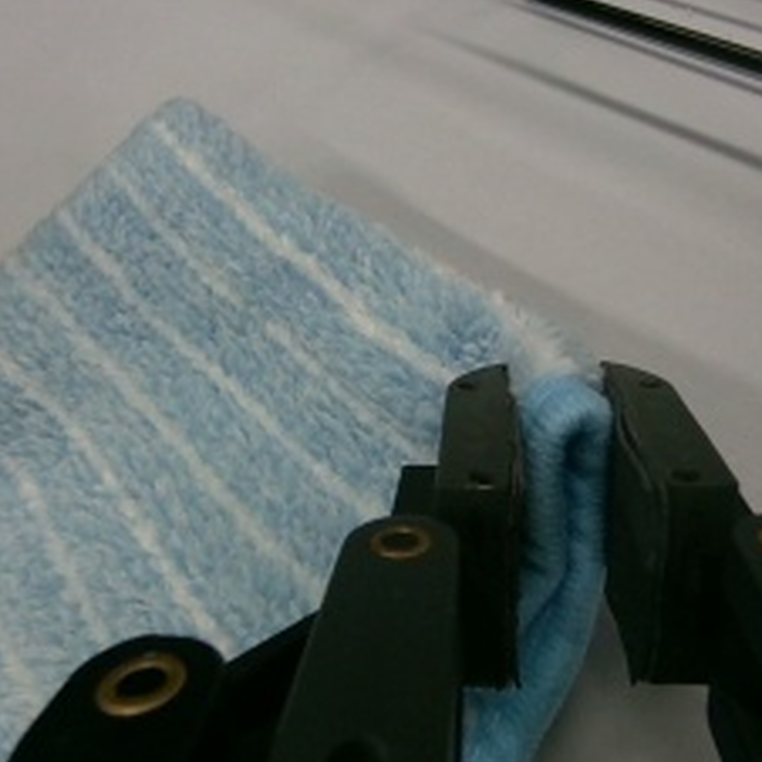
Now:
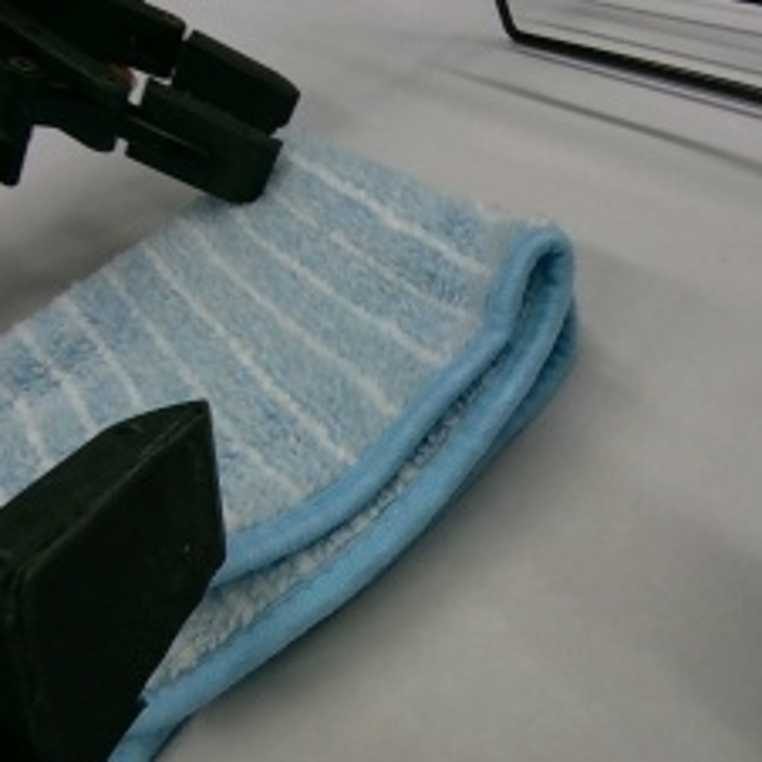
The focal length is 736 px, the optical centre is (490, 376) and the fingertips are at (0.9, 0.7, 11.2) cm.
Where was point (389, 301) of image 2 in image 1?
[368, 460]
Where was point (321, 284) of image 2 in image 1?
[259, 413]
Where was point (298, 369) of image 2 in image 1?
[229, 571]
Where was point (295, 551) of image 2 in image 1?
out of view
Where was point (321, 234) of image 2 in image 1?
[250, 320]
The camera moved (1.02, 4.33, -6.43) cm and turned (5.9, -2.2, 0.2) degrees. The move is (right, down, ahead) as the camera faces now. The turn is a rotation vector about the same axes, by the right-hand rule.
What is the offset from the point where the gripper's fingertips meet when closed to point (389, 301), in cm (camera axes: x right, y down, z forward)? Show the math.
Match in image 1: (368, 460)
Lens distortion: small
Without the rotation = (368, 460) rotated by (-5.9, 2.2, -0.2) degrees = (395, 538)
Parallax in y = 538 − 301 = 237 px
Pixels from centre = 538 − 376 = 162 px
Depth = (focal length × move down − pixels from centre × move ahead) / parallax = (736 × 4.33 − 162 × (-6.43)) / 237 = (3186.88 − (-1041.66)) / 237 = 4228.54 / 237 = 17.8 cm
Right of the camera = (x − centre x) × depth / focal length = (389 − 490) × 17.8 / 736 = -2.4 cm
Down from the camera = (y − centre y) × depth / focal length = (301 − 376) × 17.8 / 736 = -1.8 cm
From the fingertips = (right, down, depth) − fingertips = (-2.4, -1.8, 17.8) − (0.9, 0.7, 11.2) = (-3.3, -2.5, 6.6) cm
Is that point where the fingertips would close? no
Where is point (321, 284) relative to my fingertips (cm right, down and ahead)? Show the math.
Match in image 1: (259, 413)
Lens distortion: small
Without the rotation = (259, 413) rotated by (-5.9, 2.2, -0.2) degrees = (288, 490)
Parallax in y = 490 − 284 = 206 px
Pixels from centre = 490 − 376 = 114 px
Depth = (focal length × move down − pixels from centre × move ahead) / parallax = (736 × 4.33 − 114 × (-6.43)) / 206 = (3186.88 − (-733.02)) / 206 = 3919.9 / 206 = 19.0 cm
Right of the camera = (x − centre x) × depth / focal length = (321 − 490) × 19.0 / 736 = -4.4 cm
Down from the camera = (y − centre y) × depth / focal length = (284 − 376) × 19.0 / 736 = -2.4 cm
From the fingertips = (right, down, depth) − fingertips = (-4.4, -2.4, 19.0) − (0.9, 0.7, 11.2) = (-5.3, -3.1, 7.8) cm
Is that point where the fingertips would close? no
